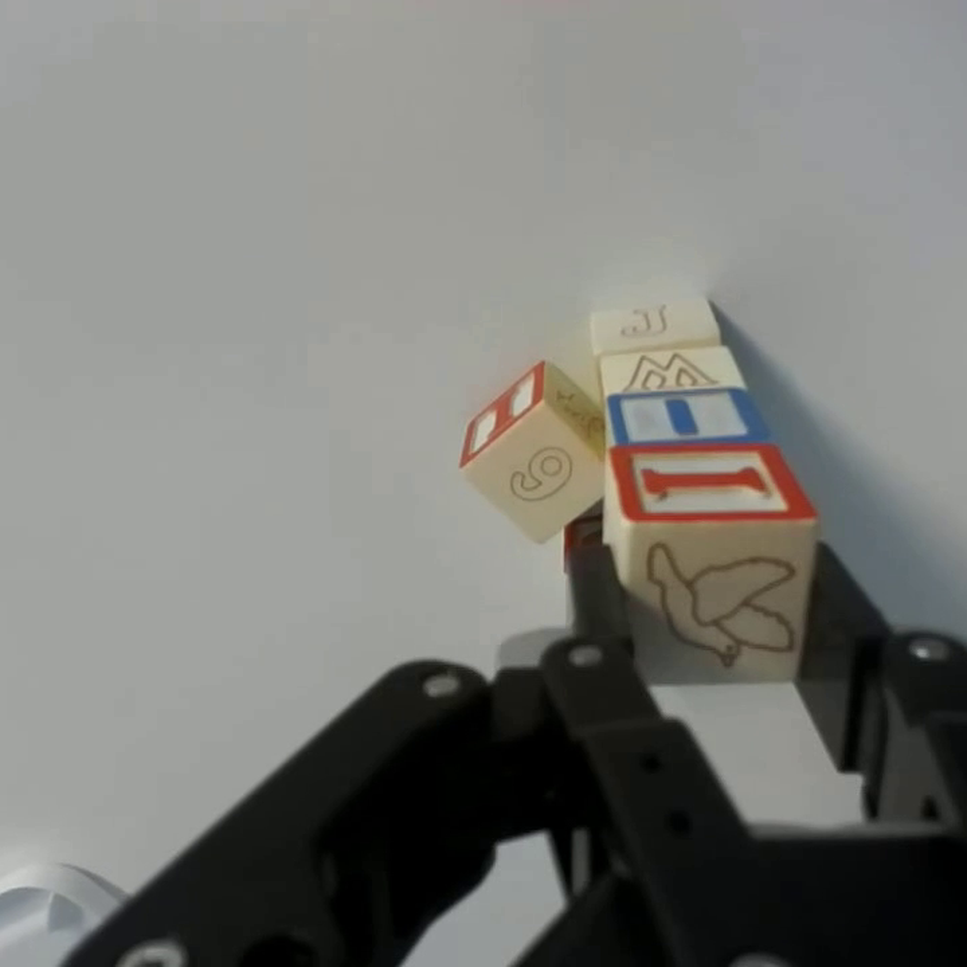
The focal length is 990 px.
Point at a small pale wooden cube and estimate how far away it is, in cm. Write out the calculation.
Position in the image: (674, 324)
Edge pixels: (590, 334), (715, 321)
Span in pixels = √((715 − 590)² + (334 − 321)²) = 126 px
True span ≈ 3.0 cm
Distance from the camera = focal length × true span / span in pixels = 990 × 3.0 / 126 = 23.6 cm
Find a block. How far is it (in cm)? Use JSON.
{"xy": [711, 525], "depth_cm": 15.2}
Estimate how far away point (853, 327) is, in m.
0.26
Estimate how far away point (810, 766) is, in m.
0.33
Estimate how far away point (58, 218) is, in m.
0.25
